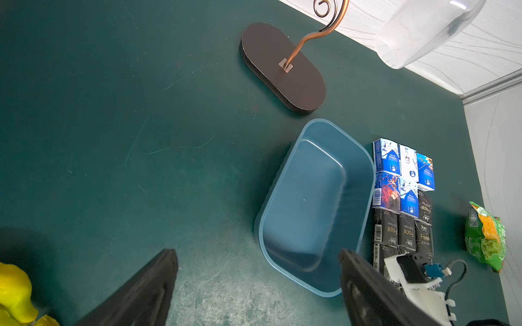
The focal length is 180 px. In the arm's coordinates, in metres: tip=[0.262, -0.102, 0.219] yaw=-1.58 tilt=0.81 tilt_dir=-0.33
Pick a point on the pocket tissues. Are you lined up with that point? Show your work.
Pocket tissues: pixel (404, 197)
Where the gripper would land if lowered straight down: (216, 232)
Gap right in the image ≈ 0.391 m
Gap up in the image ≈ 0.058 m
Image right, in the arm's axes = (cos(yaw), sin(yaw)) = (cos(-1.58), sin(-1.58)) = (-0.009, -1.000)
Image up, in the arm's axes = (-sin(yaw), cos(yaw)) = (1.000, -0.009)
Move = gap right × image right + gap up × image up = 0.391 × (-0.009, -1.000) + 0.058 × (1.000, -0.009) = (0.054, -0.392) m
Goal = tip + move = (0.262, -0.102) + (0.054, -0.392) = (0.316, -0.494) m
Length of the move = √(0.054² + (-0.392)²) = 0.396 m
Lined up (within 0.02 m)? 0.396 ≥ 0.02, so no
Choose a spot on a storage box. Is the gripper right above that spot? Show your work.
Storage box: pixel (305, 197)
Where the gripper would land if lowered straight down: (216, 232)
Gap right in the image ≈ 0.162 m
Gap up in the image ≈ 0.052 m
Image right, in the arm's axes = (cos(yaw), sin(yaw)) = (cos(-1.58), sin(-1.58)) = (-0.009, -1.000)
Image up, in the arm's axes = (-sin(yaw), cos(yaw)) = (1.000, -0.009)
Move = gap right × image right + gap up × image up = 0.162 × (-0.009, -1.000) + 0.052 × (1.000, -0.009) = (0.051, -0.162) m
Goal = tip + move = (0.262, -0.102) + (0.051, -0.162) = (0.313, -0.264) m
Length of the move = √(0.051² + (-0.162)²) = 0.170 m
Lined up (within 0.02 m)? 0.170 ≥ 0.02, so no
